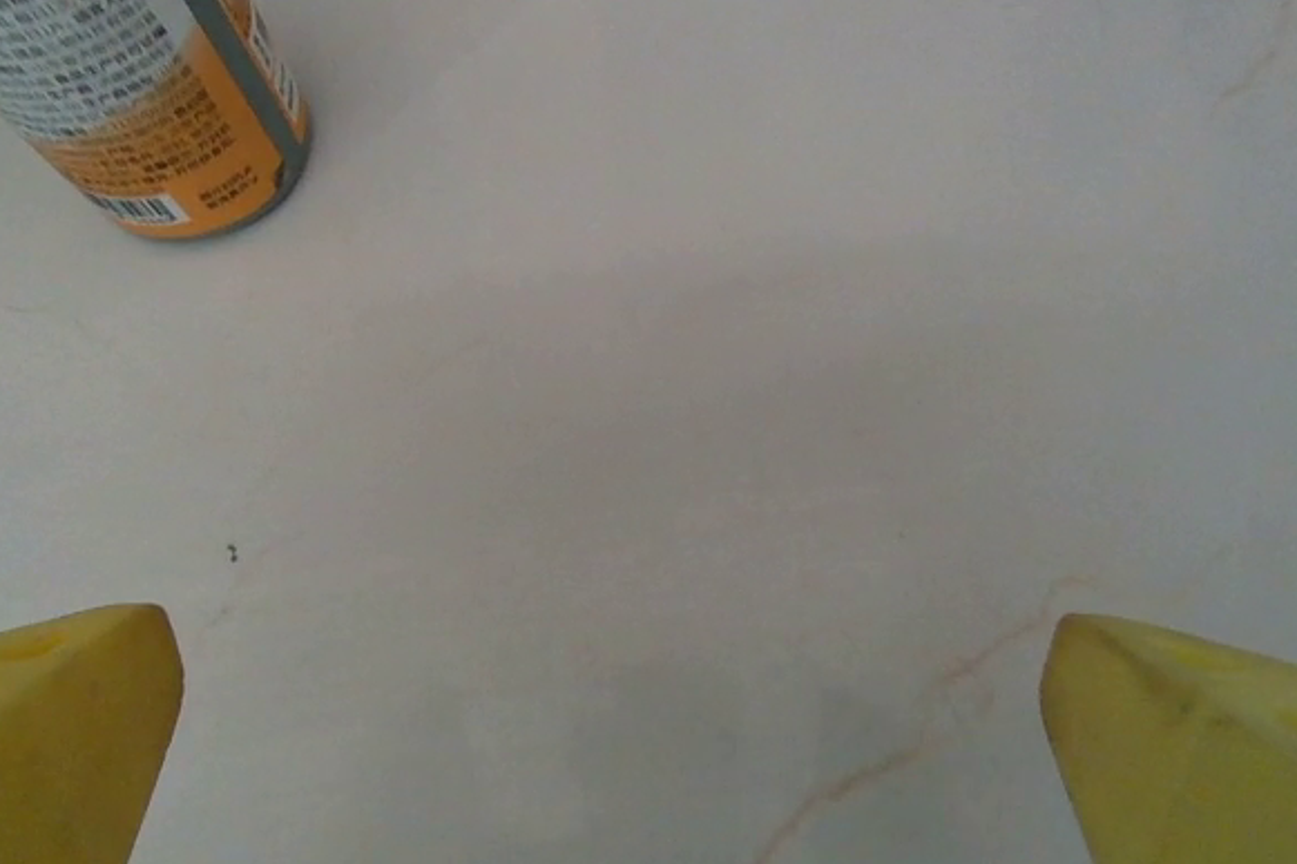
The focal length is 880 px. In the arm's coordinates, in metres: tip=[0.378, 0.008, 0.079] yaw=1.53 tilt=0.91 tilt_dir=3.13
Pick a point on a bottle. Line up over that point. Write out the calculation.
Bottle: at (114, 30)
Where the gripper would land: (625, 695)
Error right in the image ~ -0.083 m
Error up in the image ~ 0.098 m
Image right, in the arm's axes = (cos(yaw), sin(yaw)) = (cos(1.53), sin(1.53)) = (0.041, 0.999)
Image up, in the arm's axes = (-sin(yaw), cos(yaw)) = (-0.999, 0.041)
Move = error right * image right + error up * image up = -0.083 * (0.041, 0.999) + 0.098 * (-0.999, 0.041) = (-0.101, -0.079) m
New position = tip + move = (0.378, 0.008) + (-0.101, -0.079) = (0.277, -0.071) m
Distance to move = sqrt((-0.101)**2 + (-0.079)**2) = 0.128 m
Lined up to begin with (within 0.02 m)? 0.128 >= 0.02, so no
